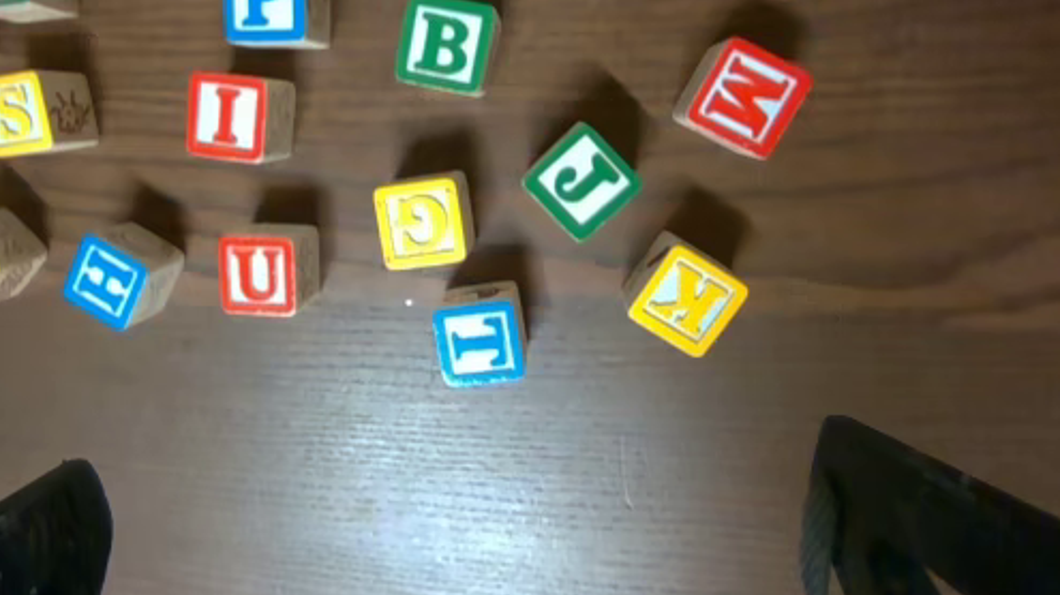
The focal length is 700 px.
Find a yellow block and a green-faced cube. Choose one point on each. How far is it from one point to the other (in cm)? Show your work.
Yellow block: pixel (686, 307), depth ~ 23.9 cm
Green-faced cube: pixel (448, 43), depth ~ 23.7 cm
Gap in the image plane ~ 12.2 cm
Depth gap = 23.9 - 23.7 = 0.2 cm
Straight-line distance = sqrt(gap in the image plane**2 + depth gap**2) = sqrt(12.2**2 + 0.2**2) = 12.2 cm
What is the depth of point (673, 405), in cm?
27.7
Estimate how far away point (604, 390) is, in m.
0.281
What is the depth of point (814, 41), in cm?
24.5
